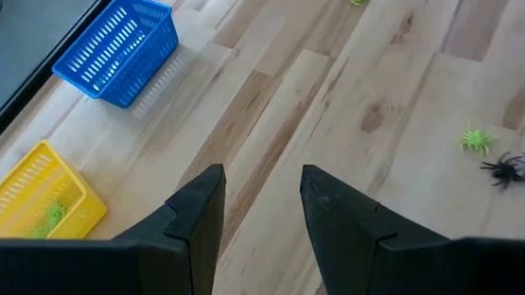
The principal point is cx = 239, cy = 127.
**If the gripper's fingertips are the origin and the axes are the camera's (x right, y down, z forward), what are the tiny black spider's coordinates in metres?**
[0.215, 0.016, 0.147]

